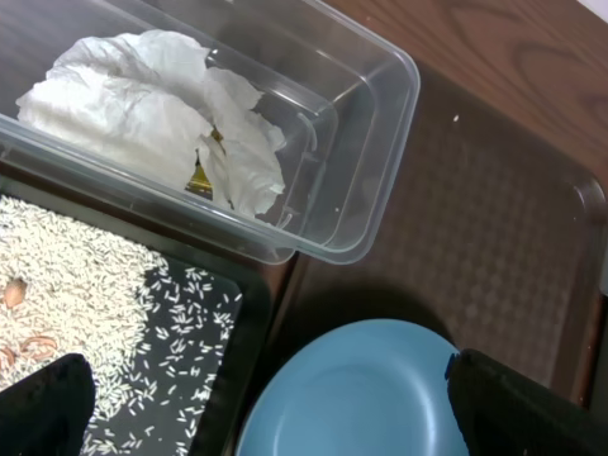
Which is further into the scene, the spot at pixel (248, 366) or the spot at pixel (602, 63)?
The spot at pixel (602, 63) is the more distant one.
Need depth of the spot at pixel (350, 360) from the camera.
It's 31.3 cm away.
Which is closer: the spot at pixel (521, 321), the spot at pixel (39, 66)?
The spot at pixel (39, 66), I think.
